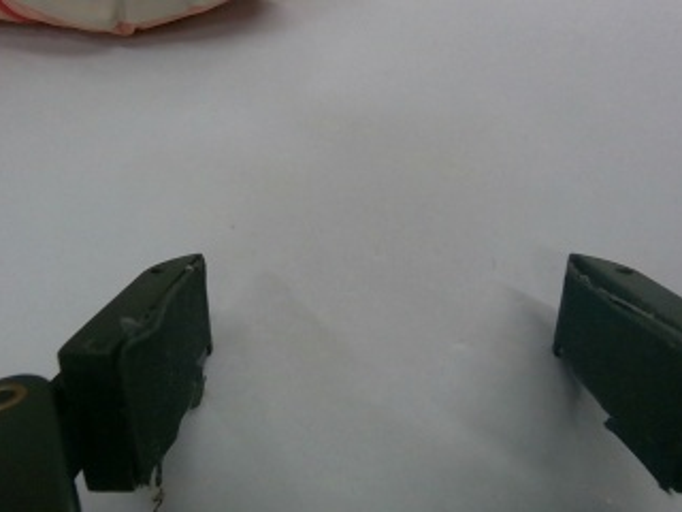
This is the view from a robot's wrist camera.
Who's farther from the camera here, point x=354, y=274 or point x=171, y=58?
Point x=171, y=58.

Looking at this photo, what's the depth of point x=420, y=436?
4.1 inches.

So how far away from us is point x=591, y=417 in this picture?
4.2 inches.

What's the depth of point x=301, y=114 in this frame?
5.8 inches.

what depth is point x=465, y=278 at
4.8 inches.

